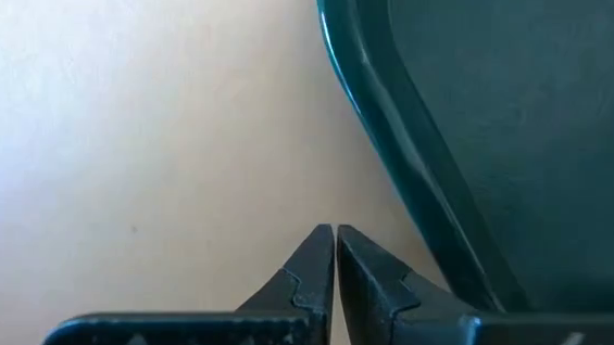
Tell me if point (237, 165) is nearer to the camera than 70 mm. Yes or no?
no
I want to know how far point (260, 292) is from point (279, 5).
Straight line: 99 mm.
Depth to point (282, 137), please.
124 mm or so.
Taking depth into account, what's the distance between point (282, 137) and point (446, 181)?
About 57 mm, straight-line.
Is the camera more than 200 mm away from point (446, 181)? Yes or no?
no
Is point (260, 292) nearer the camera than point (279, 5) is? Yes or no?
yes
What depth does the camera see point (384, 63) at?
Roughly 113 mm from the viewpoint.
